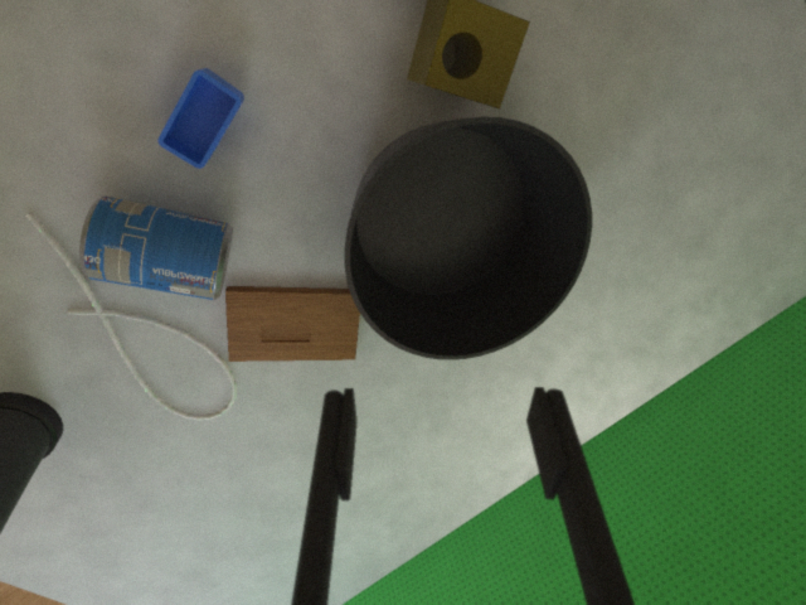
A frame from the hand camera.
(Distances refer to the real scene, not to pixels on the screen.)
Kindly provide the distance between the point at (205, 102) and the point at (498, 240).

0.320 m

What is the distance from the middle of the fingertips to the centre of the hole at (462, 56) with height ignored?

0.124 m

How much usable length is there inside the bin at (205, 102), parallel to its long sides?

0.064 m

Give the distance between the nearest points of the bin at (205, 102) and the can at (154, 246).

0.044 m

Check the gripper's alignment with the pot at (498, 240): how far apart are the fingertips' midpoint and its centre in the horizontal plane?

0.137 m

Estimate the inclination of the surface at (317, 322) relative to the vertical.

89°

